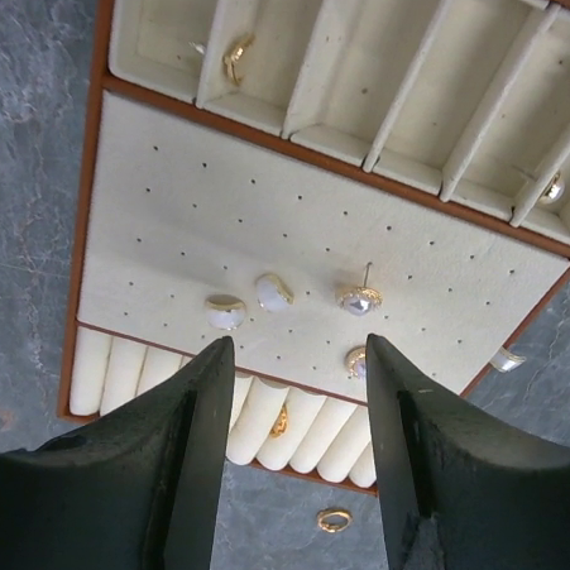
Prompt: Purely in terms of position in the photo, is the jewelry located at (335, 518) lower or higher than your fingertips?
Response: lower

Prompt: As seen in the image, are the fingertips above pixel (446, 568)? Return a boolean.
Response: true

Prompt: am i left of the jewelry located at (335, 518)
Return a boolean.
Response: true

